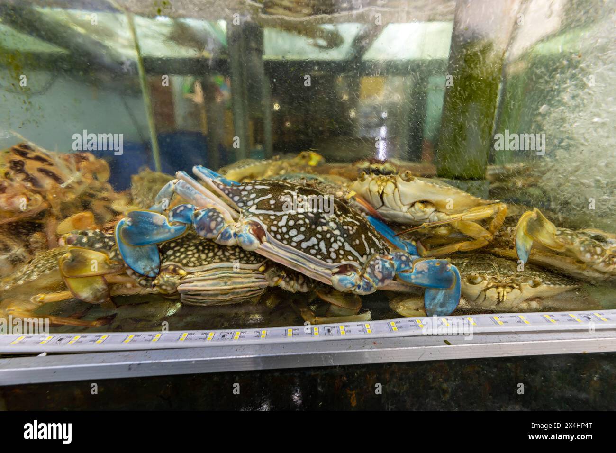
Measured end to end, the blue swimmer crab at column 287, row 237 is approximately 200 millimeters.
